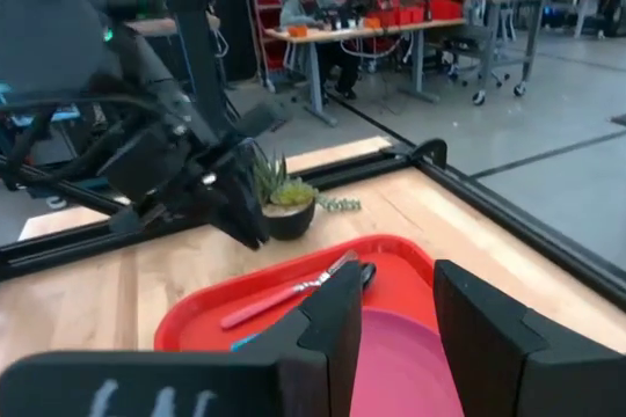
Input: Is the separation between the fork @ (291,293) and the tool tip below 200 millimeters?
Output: No
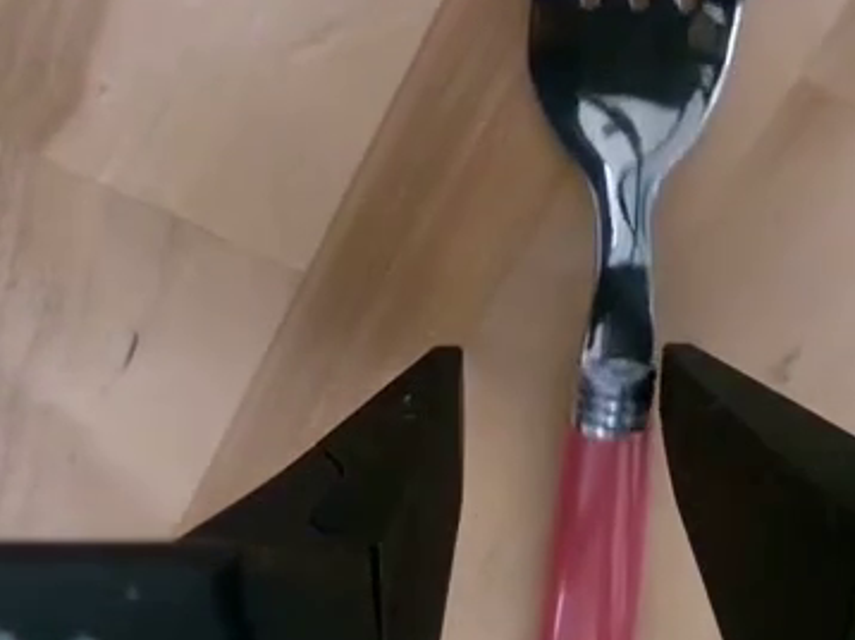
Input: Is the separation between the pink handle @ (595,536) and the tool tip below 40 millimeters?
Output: Yes
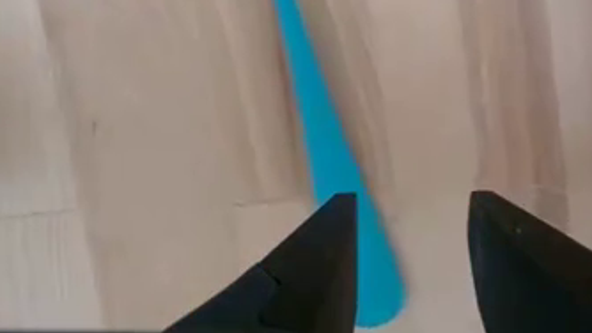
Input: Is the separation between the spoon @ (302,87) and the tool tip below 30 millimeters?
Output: No
